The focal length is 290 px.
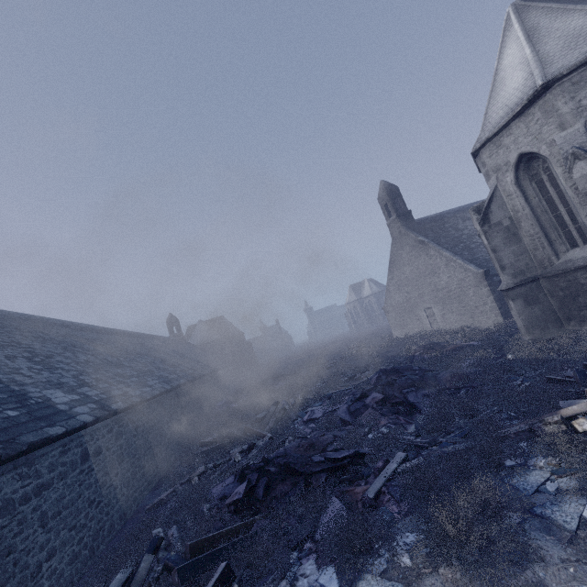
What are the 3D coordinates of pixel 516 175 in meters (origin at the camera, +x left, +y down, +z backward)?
(-7.78, -4.11, -10.23)

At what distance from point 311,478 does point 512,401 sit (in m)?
4.47

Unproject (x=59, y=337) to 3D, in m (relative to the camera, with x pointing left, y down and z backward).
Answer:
(11.45, 2.13, -14.34)

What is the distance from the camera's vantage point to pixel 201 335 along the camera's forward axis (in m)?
52.0

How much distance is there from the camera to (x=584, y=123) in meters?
8.16

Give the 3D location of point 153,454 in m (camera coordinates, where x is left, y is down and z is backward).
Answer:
(5.07, 5.84, -10.65)

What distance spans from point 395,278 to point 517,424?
21.5 metres

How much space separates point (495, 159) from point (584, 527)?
36.7 feet

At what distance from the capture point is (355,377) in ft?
51.3

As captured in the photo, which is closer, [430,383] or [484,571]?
[484,571]

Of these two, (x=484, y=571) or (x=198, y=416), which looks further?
(x=198, y=416)

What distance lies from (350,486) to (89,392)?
27.3 feet

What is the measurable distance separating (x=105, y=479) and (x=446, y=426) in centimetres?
844

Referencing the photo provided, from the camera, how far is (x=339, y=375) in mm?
17359

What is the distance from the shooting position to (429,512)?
3.85 metres

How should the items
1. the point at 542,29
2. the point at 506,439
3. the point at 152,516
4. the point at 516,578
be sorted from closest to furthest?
the point at 516,578 < the point at 506,439 < the point at 152,516 < the point at 542,29

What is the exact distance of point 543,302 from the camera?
33.5 feet

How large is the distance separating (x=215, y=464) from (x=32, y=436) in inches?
171

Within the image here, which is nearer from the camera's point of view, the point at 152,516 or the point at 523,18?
the point at 152,516

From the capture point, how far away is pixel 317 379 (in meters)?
18.7

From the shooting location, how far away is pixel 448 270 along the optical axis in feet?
62.6

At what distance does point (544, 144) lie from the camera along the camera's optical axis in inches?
358

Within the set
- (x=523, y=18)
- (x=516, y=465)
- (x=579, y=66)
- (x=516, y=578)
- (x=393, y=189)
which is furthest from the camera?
(x=393, y=189)
